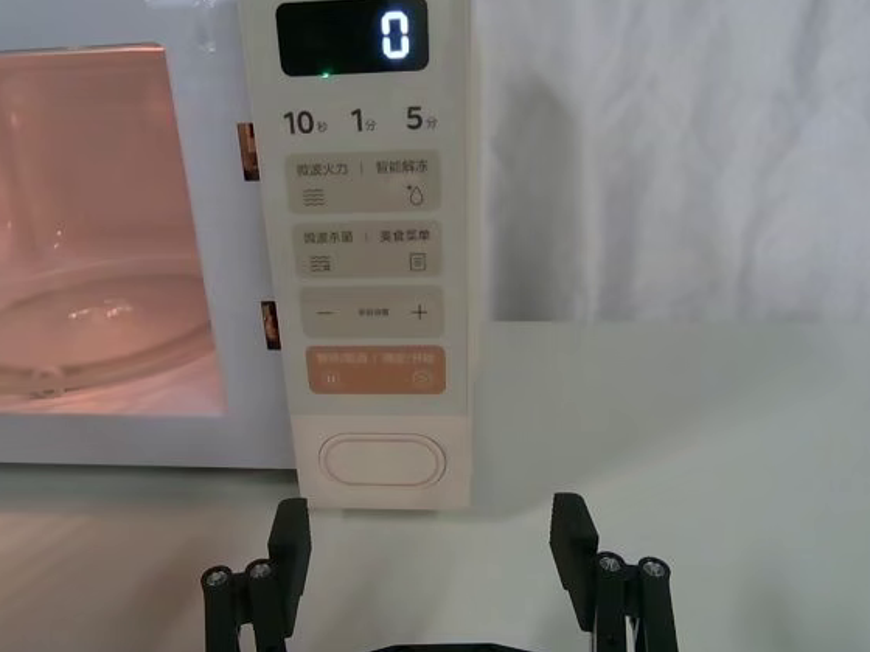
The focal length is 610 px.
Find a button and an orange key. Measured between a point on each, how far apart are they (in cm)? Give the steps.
Button: at (382, 460), depth ≈ 27.8 cm
Orange key: at (375, 371), depth ≈ 26.0 cm
Gap across the image ≈ 4.2 cm
Depth gap = 27.8 - 26.0 = 1.8 cm
Straight-line distance = √(gap across the image² + depth gap²) = √(4.2² + 1.8²) = 4.6 cm
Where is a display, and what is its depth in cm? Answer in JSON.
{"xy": [395, 38], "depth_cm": 21.0}
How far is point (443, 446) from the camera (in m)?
0.27
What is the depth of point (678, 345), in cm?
46.3
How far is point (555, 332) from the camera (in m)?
0.49
